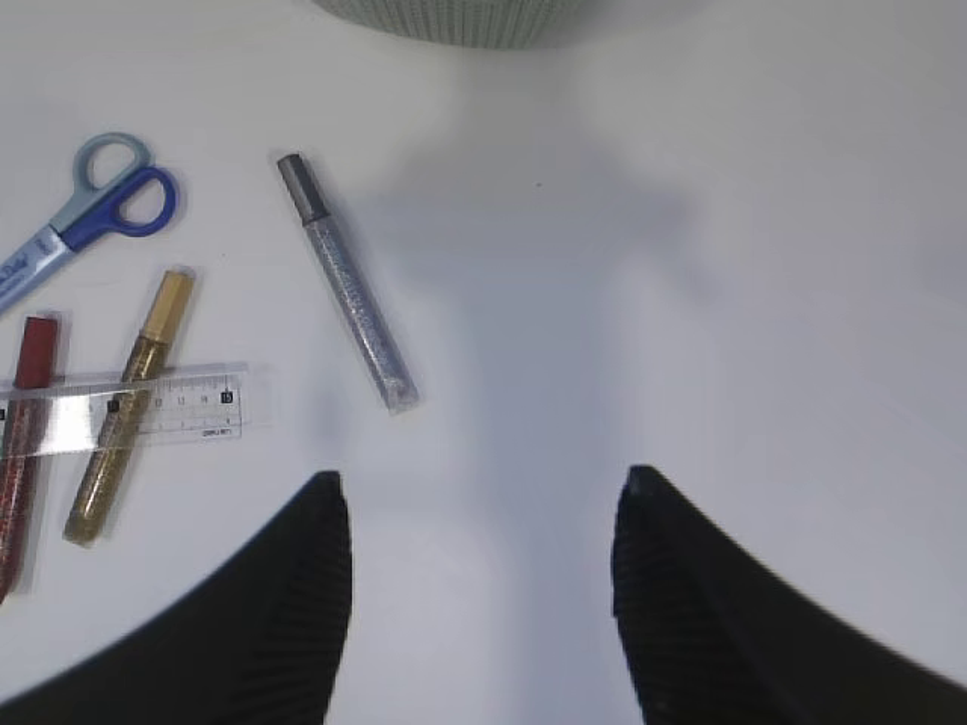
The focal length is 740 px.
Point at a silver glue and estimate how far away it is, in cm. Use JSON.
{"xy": [348, 287], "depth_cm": 34.3}
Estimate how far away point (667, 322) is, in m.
0.36
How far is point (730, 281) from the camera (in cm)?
35.8
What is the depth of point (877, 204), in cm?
36.1
